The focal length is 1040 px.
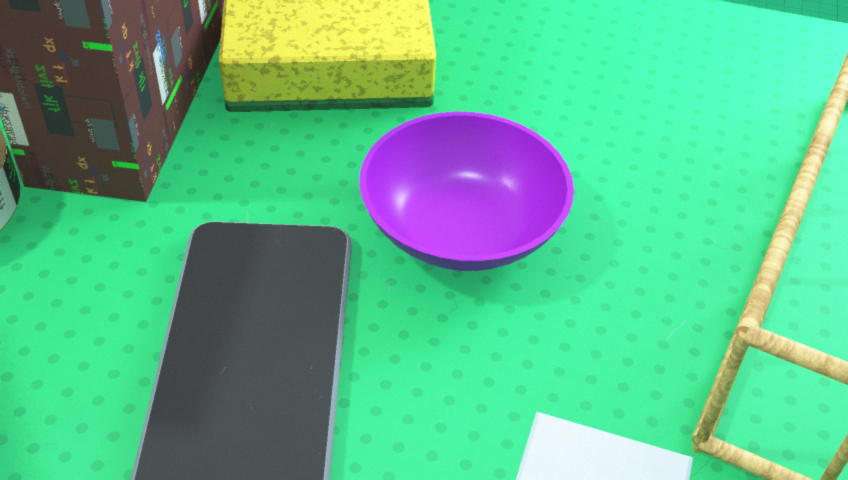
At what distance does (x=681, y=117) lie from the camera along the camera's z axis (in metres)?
0.558

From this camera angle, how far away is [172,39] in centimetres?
50.8

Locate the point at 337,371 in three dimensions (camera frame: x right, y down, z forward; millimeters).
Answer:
(-35, 54, 428)

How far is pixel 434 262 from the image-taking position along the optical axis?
45.1 cm

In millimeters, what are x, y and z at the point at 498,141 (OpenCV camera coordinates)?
(36, -48, 509)

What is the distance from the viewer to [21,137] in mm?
479

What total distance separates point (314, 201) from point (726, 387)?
0.217 metres

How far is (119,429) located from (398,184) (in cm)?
17.2

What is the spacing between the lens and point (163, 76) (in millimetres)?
501

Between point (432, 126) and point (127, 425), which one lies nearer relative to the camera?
point (127, 425)

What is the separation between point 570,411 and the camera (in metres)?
0.427

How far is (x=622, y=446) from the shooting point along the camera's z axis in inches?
14.29

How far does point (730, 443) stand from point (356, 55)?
0.851 feet

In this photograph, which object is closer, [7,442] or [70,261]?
[7,442]

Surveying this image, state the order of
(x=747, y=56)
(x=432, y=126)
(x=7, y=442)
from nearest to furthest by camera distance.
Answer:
(x=7, y=442) → (x=432, y=126) → (x=747, y=56)

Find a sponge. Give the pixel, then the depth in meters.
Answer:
(326,55), 0.527 meters

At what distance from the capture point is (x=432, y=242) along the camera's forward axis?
0.484m

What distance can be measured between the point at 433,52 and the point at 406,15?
0.111 feet
